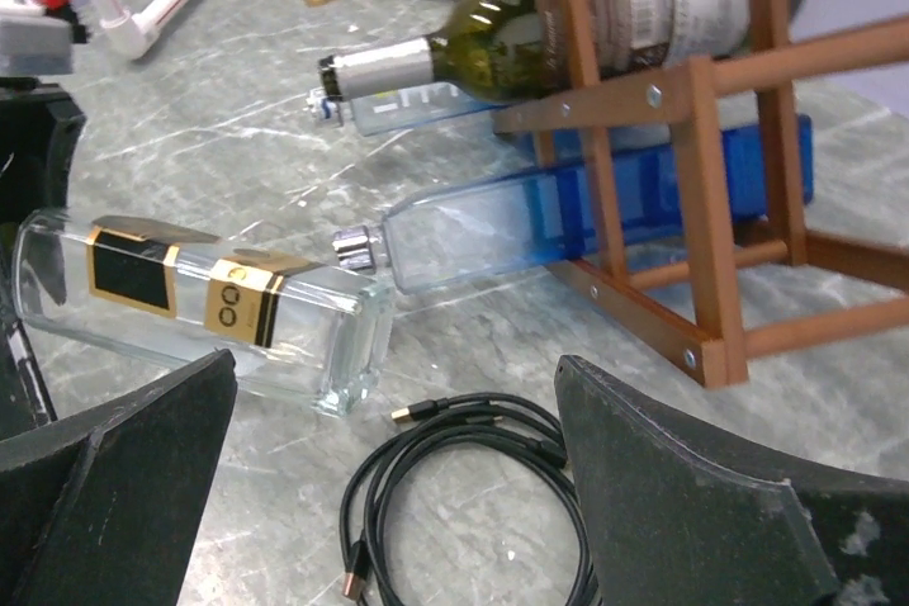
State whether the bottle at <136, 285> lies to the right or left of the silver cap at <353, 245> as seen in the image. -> left
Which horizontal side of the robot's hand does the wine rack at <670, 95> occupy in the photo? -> right
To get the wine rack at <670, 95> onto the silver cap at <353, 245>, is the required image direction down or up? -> down
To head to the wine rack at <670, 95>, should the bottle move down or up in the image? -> up
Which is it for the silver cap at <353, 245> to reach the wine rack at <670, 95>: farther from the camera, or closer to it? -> closer
